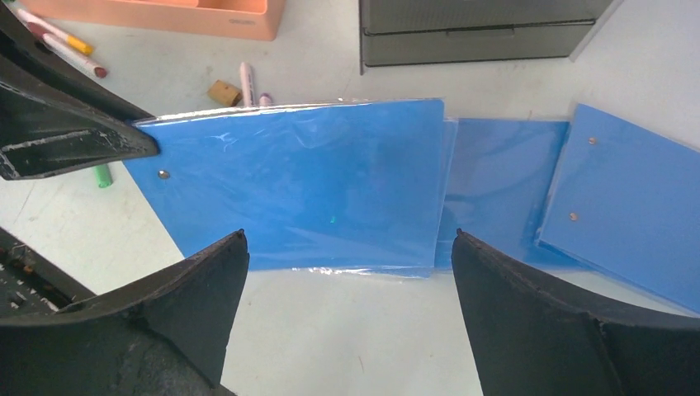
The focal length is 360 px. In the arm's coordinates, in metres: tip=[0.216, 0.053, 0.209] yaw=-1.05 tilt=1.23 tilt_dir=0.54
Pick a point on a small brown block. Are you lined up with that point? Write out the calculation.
Small brown block: at (224, 92)
Going straight down, the gripper lands at: (359, 286)
Gap right in the picture ≈ -0.150 m
Gap up in the picture ≈ 0.211 m
Picture right, in the arm's axes = (cos(yaw), sin(yaw)) = (cos(-1.05), sin(-1.05)) = (0.498, -0.867)
Picture up, in the arm's axes = (-sin(yaw), cos(yaw)) = (0.867, 0.498)
Move = gap right · picture right + gap up · picture up = -0.150 · (0.498, -0.867) + 0.211 · (0.867, 0.498) = (0.108, 0.235) m
Target = tip + move = (0.216, 0.053) + (0.108, 0.235) = (0.324, 0.288) m
Distance to move = √(0.108² + 0.235²) = 0.259 m
Lined up (within 0.02 m)? 0.259 ≥ 0.02, so no
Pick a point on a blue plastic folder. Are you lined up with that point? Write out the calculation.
Blue plastic folder: at (317, 176)
Going straight down, the gripper lands at: (359, 286)
Gap right in the picture ≈ -0.027 m
Gap up in the picture ≈ 0.065 m
Picture right, in the arm's axes = (cos(yaw), sin(yaw)) = (cos(-1.05), sin(-1.05)) = (0.498, -0.867)
Picture up, in the arm's axes = (-sin(yaw), cos(yaw)) = (0.867, 0.498)
Move = gap right · picture right + gap up · picture up = -0.027 · (0.498, -0.867) + 0.065 · (0.867, 0.498) = (0.043, 0.056) m
Target = tip + move = (0.216, 0.053) + (0.043, 0.056) = (0.259, 0.109) m
Distance to move = √(0.043² + 0.056²) = 0.071 m
Lined up (within 0.02 m)? 0.071 ≥ 0.02, so no
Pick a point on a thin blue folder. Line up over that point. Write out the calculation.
Thin blue folder: at (506, 150)
Going straight down, the gripper lands at: (359, 286)
Gap right in the picture ≈ 0.155 m
Gap up in the picture ≈ 0.136 m
Picture right, in the arm's axes = (cos(yaw), sin(yaw)) = (cos(-1.05), sin(-1.05)) = (0.498, -0.867)
Picture up, in the arm's axes = (-sin(yaw), cos(yaw)) = (0.867, 0.498)
Move = gap right · picture right + gap up · picture up = 0.155 · (0.498, -0.867) + 0.136 · (0.867, 0.498) = (0.195, -0.067) m
Target = tip + move = (0.216, 0.053) + (0.195, -0.067) = (0.411, -0.014) m
Distance to move = √(0.195² + (-0.067)²) = 0.206 m
Lined up before moving (within 0.02 m)? 0.206 ≥ 0.02, so no
